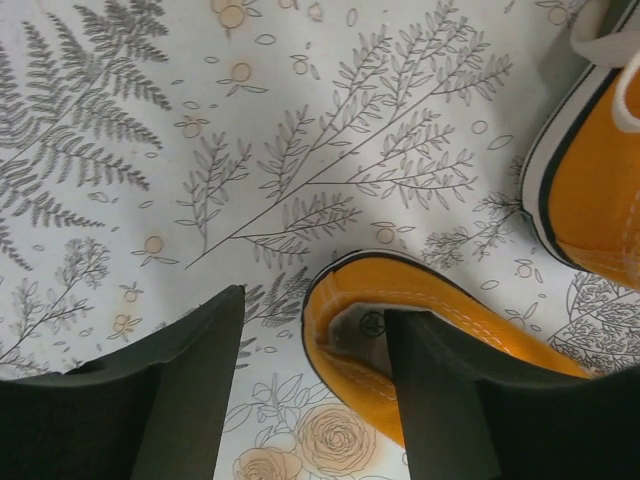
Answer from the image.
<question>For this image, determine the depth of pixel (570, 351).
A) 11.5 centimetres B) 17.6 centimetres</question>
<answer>B)</answer>
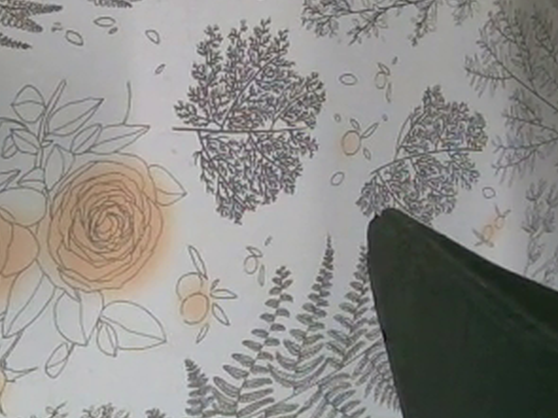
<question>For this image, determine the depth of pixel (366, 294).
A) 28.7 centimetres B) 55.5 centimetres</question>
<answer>A)</answer>
